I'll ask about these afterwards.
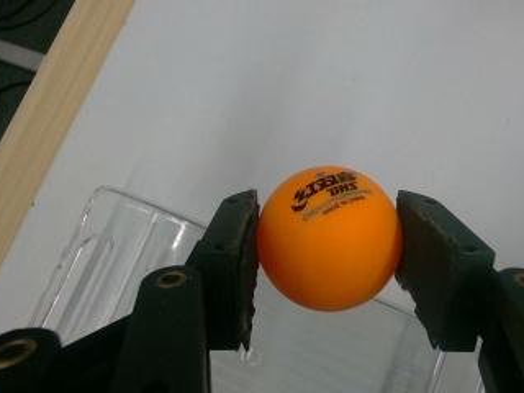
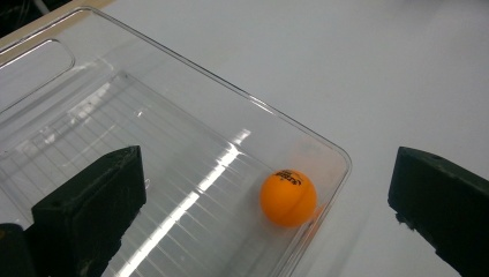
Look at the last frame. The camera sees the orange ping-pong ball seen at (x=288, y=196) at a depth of 165 millimetres.
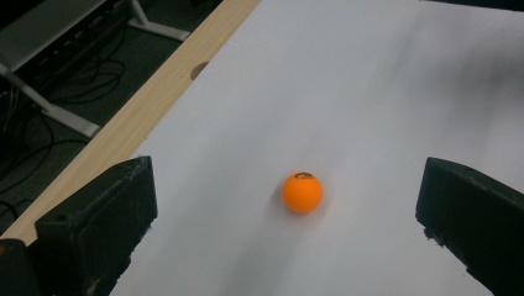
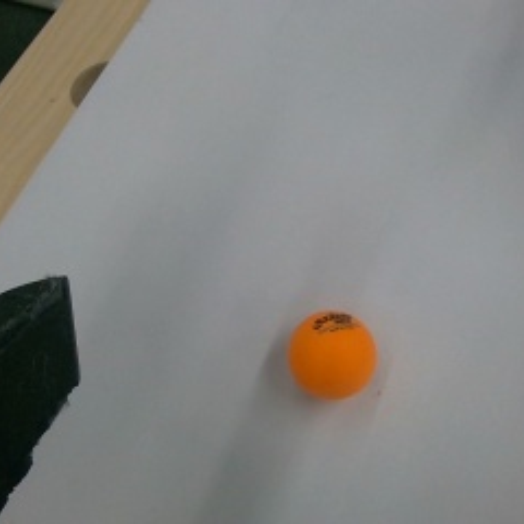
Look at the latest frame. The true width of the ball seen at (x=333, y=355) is 40 millimetres.
